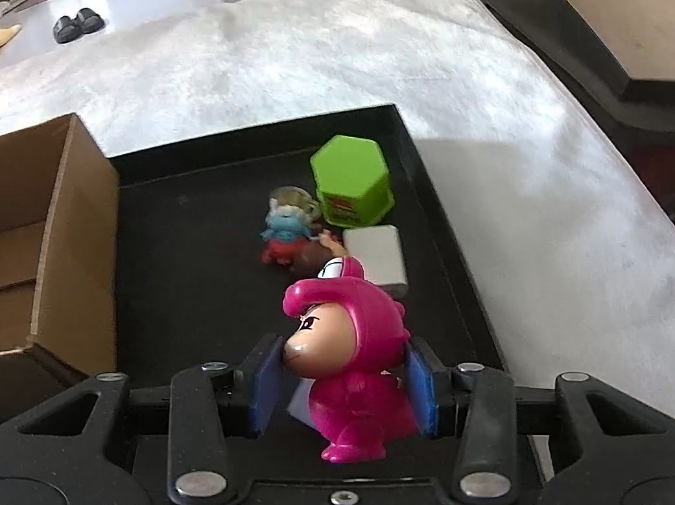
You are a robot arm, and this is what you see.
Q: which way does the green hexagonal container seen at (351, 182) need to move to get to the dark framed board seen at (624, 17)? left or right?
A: right
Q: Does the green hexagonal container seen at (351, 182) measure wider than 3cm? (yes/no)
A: Yes.
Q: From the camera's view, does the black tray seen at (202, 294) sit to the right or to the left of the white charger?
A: left
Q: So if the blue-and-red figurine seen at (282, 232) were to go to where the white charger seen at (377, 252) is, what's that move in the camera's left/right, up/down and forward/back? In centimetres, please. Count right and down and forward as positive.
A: (+6.2, +1.3, -1.4)
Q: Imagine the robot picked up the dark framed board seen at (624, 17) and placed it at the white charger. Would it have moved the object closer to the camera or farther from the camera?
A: closer
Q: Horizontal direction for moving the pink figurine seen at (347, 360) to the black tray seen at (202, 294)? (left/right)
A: left
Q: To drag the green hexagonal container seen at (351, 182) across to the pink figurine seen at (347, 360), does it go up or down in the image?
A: down
